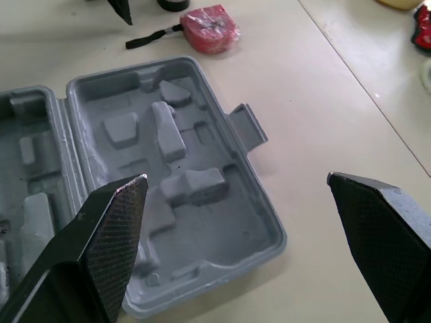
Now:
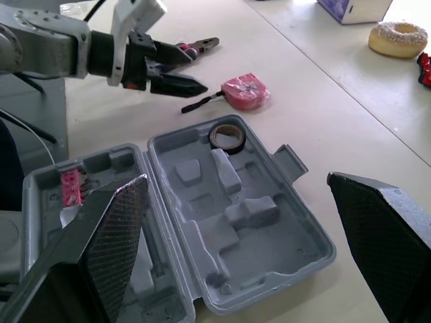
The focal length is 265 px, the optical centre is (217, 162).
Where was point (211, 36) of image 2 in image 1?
out of view
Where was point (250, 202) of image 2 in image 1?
[193, 175]
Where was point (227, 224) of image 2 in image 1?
[162, 200]
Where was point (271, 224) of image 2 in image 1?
[217, 202]
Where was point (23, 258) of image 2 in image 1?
out of view
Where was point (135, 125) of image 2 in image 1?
[58, 60]
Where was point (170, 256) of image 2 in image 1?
hidden
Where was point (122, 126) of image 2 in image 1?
[40, 60]
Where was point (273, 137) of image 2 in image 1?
[235, 92]
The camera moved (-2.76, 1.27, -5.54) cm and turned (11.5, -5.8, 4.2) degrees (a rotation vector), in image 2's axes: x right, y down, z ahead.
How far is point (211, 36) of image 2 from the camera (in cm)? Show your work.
Same point in image 1: out of view, so can't triangulate
Estimated depth: about 48.2 cm
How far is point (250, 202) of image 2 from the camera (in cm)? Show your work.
Same point in image 1: (193, 175)
Lens distortion: small
Corrected for the turn = (193, 175) rotated by (-11.5, 5.8, -4.2) degrees = (223, 230)
Shift in y = 230 - 202 = 28 px
Pixels from centre = 230 - 162 = 68 px
Depth = (focal length * move down - pixels from centre * move ahead) / shift = (265 * 1.27 - 68 * (-5.54)) / 28 = (336.55 - (-376.72)) / 28 = 713.27 / 28 = 25.5 cm
